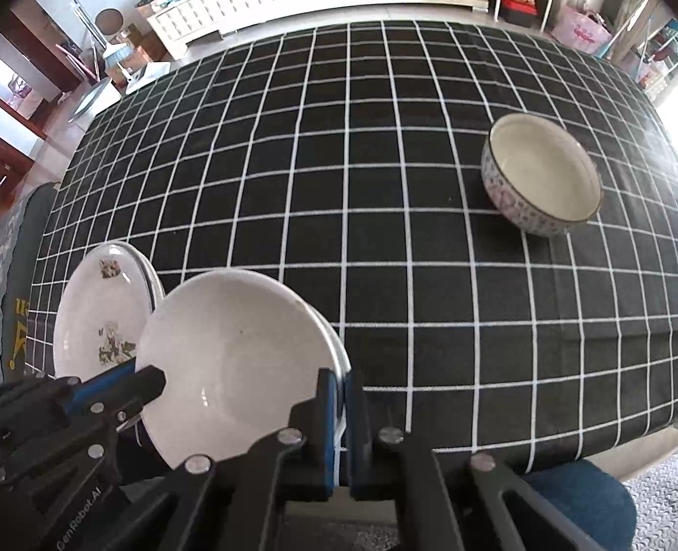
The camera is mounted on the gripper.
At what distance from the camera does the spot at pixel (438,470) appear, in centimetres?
5.8
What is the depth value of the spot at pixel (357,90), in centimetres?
28.2
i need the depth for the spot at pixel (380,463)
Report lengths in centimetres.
6.7
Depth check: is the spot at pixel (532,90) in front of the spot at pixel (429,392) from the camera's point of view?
No.
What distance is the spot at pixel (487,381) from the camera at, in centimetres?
18.6
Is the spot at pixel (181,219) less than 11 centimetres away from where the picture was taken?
No.
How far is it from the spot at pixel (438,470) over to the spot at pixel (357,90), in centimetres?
33.6
